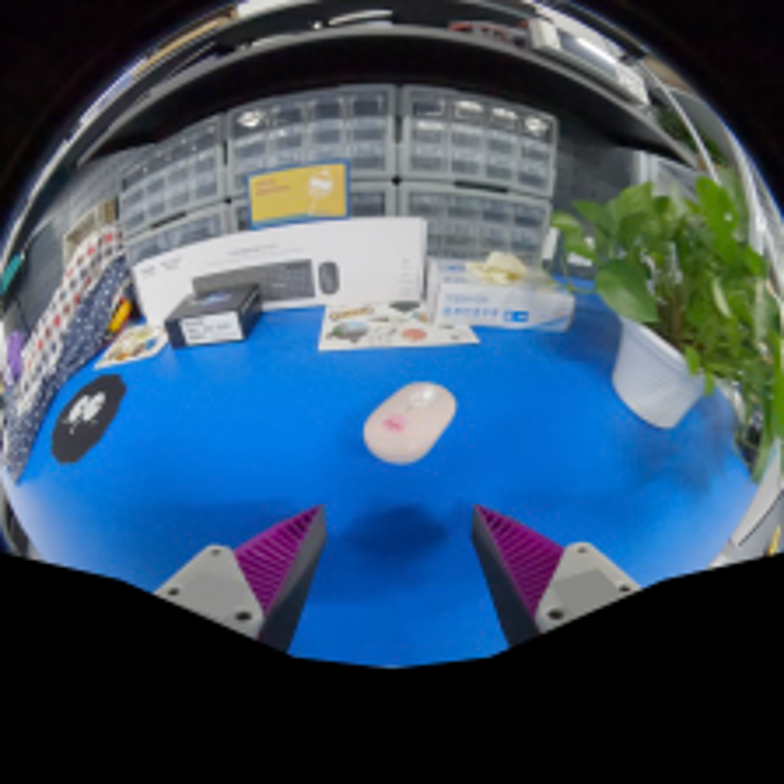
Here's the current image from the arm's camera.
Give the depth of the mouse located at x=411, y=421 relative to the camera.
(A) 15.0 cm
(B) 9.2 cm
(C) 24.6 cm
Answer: C
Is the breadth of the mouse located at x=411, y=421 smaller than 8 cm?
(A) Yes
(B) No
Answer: A
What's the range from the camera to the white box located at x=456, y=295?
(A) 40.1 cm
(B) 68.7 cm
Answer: A
